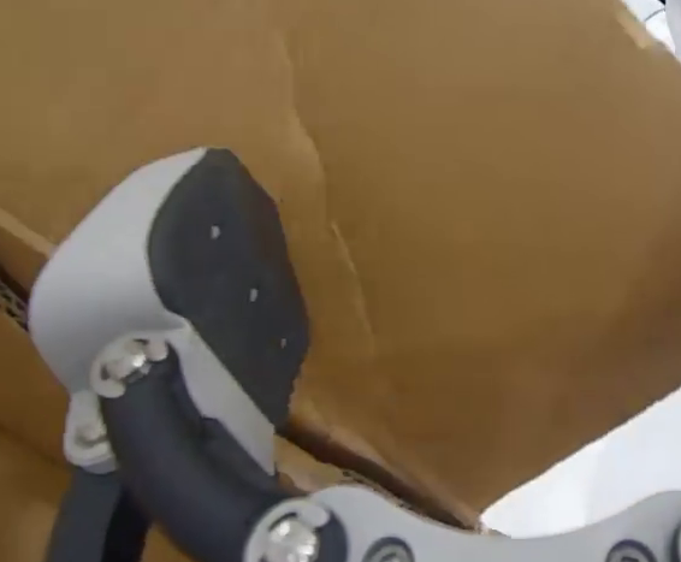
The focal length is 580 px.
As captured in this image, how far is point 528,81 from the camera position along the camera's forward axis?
0.363ft

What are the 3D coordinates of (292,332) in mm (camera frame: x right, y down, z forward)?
(-9, 10, 127)

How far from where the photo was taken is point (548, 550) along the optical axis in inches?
2.50

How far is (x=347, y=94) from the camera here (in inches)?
5.14

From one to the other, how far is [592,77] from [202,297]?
0.266 ft

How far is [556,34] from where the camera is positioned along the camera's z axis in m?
0.103

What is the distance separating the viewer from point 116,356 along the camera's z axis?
90 mm

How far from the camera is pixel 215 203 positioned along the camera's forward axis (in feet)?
0.347

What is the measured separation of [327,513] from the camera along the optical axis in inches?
2.80

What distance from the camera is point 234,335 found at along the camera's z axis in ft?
0.343

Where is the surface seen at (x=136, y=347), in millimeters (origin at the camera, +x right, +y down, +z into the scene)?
(-27, 8, 90)

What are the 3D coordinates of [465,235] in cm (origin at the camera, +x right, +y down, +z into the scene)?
(3.0, -1.0, 13.9)

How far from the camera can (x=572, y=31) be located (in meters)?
0.101
